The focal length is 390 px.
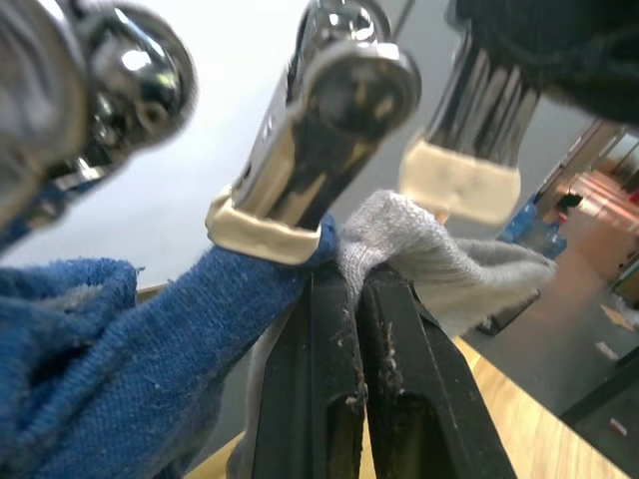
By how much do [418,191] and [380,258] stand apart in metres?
0.018

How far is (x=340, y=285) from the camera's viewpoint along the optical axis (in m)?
0.072

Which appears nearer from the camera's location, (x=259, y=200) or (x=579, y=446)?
(x=259, y=200)

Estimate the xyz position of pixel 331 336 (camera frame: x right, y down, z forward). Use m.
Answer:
(0.002, 0.015, 0.063)

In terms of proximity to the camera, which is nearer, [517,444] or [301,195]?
[301,195]

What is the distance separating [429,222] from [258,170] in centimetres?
3.8

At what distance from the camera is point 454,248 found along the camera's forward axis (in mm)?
89

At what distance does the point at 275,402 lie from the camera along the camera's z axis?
0.059 meters

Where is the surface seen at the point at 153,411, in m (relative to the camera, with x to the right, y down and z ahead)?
(-0.027, 0.029, 0.066)

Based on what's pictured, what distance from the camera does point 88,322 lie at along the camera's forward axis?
0.068 meters

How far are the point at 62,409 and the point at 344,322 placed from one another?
4.6 centimetres

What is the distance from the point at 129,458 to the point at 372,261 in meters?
0.054

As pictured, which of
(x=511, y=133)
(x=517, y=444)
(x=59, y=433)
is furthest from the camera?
(x=517, y=444)

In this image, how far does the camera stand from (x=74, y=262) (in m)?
0.080

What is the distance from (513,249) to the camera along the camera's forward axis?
105mm

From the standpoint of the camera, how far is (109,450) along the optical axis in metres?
0.064

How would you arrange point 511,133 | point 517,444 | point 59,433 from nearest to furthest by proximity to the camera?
point 59,433
point 511,133
point 517,444

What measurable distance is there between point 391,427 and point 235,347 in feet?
0.099

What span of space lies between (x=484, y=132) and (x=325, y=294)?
0.168ft

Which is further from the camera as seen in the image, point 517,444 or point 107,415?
point 517,444

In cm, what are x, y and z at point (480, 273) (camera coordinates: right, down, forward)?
(4.0, 0.8, 9.5)

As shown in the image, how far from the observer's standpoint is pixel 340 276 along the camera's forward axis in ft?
0.243

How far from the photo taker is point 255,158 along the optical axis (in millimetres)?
63
